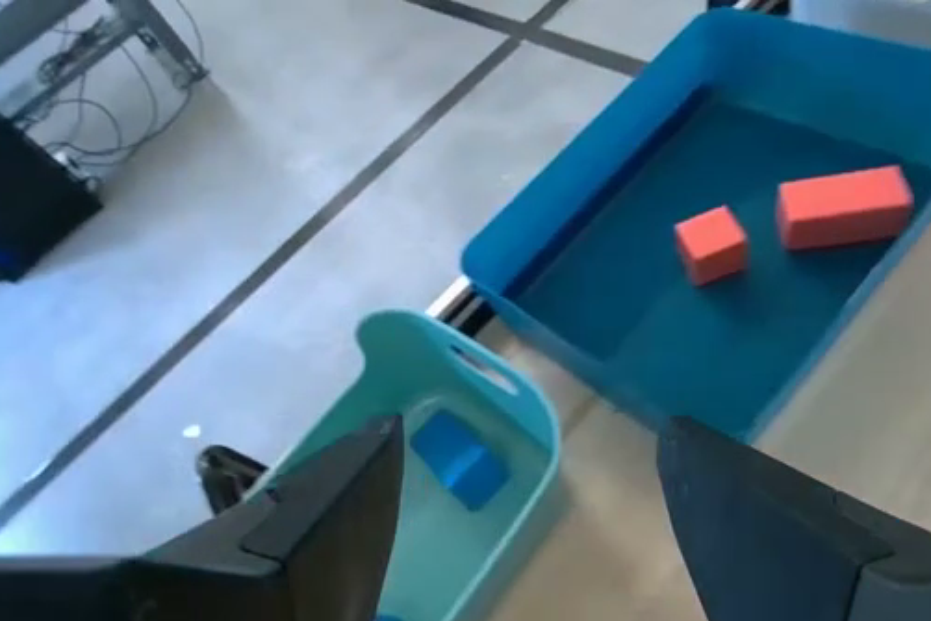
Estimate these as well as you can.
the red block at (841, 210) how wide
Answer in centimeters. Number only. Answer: 4
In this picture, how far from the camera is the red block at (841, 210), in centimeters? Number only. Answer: 33
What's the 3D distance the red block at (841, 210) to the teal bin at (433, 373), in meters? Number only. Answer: 0.25
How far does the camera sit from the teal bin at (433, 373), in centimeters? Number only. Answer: 36
